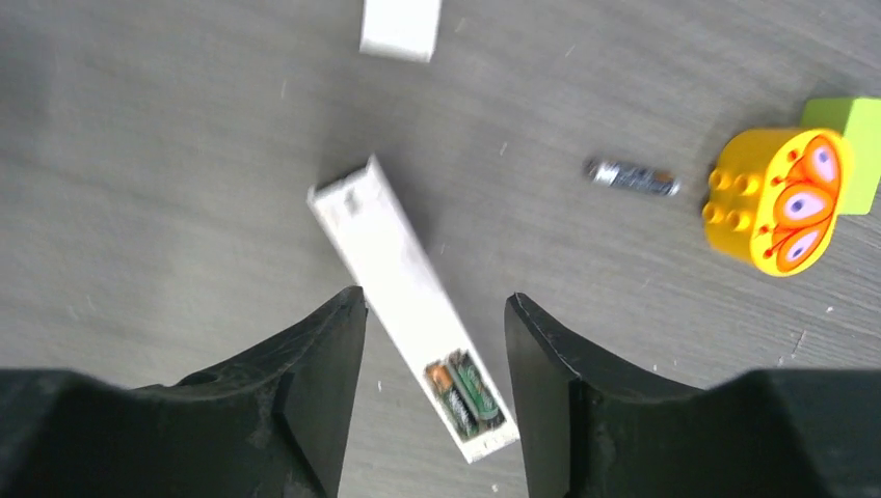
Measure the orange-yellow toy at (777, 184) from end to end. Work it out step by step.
True size ≈ 5.8 cm
Edges: (753, 263), (795, 129)
Size in the image = sqrt((795 - 753)^2 + (263 - 129)^2) = 140 px
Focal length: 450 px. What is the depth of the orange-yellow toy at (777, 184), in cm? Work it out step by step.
Depth = focal length * true size / size in the image = 450 * 5.8 / 140 = 18.6 cm
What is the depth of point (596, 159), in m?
0.21
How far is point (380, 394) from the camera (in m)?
0.23
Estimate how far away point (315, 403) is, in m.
0.09
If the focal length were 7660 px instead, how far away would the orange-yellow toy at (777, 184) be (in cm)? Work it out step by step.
Depth = focal length * true size / size in the image = 7660 * 5.8 / 140 = 317.3 cm
